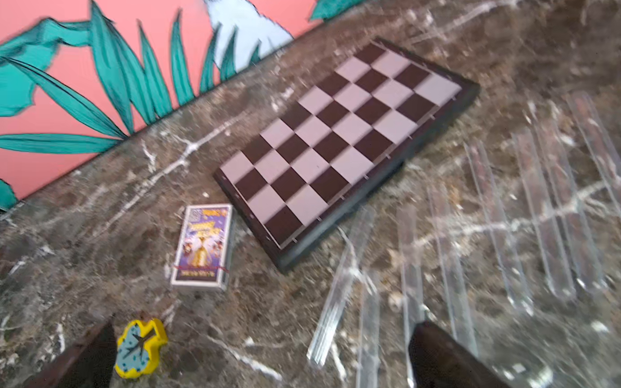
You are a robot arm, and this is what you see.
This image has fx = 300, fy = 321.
How far is the spot at pixel (236, 18) from me, looking through this camera? Give it in meters. Number only.
0.442
The spot at pixel (489, 307) is how far from the camera? Give it in meters. Number only.
0.289
The spot at pixel (523, 273) is how far from the camera? Give it in meters. Number only.
0.296
distance camera the spot at pixel (558, 4)
Give it in meters. Number only.
0.416
Guess how far the spot at pixel (160, 266) is from the lens. Give it in meters. Number only.
0.350
Need depth of the spot at pixel (458, 310) from the camera. Give it in meters. Number only.
0.291
